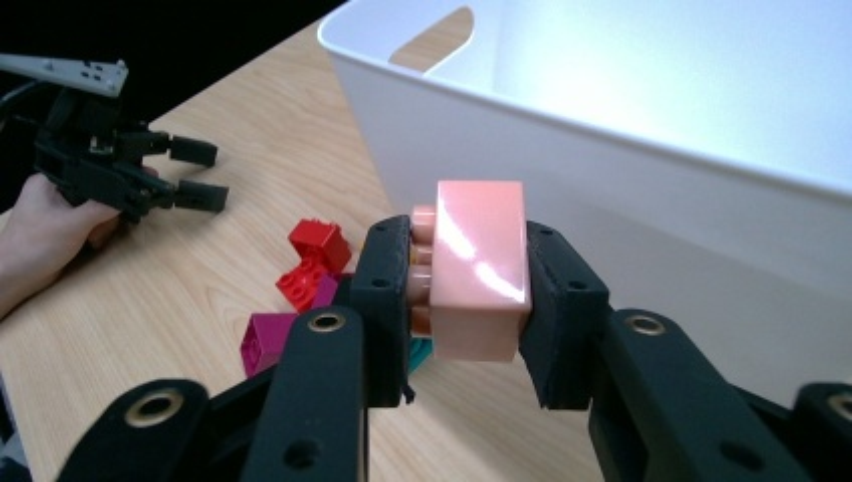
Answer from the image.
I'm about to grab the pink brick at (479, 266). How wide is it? The pink brick at (479, 266): about 2.0 cm.
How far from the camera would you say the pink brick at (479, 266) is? Maybe 9.2 cm.
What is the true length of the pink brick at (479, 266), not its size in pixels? About 4.3 cm, I think.
